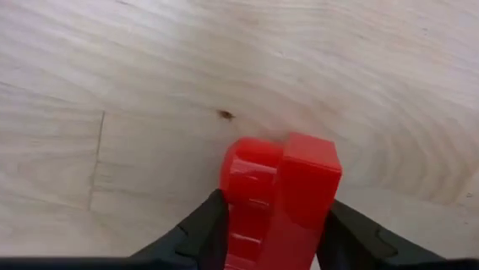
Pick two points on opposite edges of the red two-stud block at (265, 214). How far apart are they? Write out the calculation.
Physical size ≈ 3.3 cm
Edges: (228, 203), (321, 231)
Size in the image = √((321 − 228)² + (231 − 203)²) = 97 px
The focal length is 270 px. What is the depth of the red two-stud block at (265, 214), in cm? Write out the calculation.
Depth = focal length × physical size ÷ size in the image = 270 × 3.3 ÷ 97 = 9.2 cm
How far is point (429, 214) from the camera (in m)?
0.142
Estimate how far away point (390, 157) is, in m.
0.127
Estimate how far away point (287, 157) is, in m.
0.085
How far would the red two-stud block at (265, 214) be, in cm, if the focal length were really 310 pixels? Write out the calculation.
Depth = focal length × physical size ÷ size in the image = 310 × 3.3 ÷ 97 = 10.5 cm
